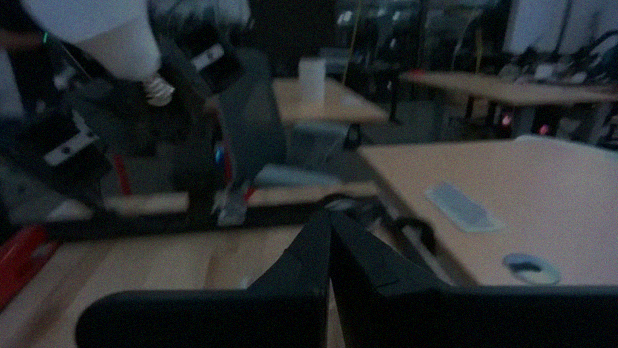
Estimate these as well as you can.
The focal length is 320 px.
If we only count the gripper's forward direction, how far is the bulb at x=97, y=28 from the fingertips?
Estimated 0.078 metres.
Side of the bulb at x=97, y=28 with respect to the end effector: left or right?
My answer: left.
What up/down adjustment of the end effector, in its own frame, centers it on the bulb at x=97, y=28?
Looks like 0.069 metres up.
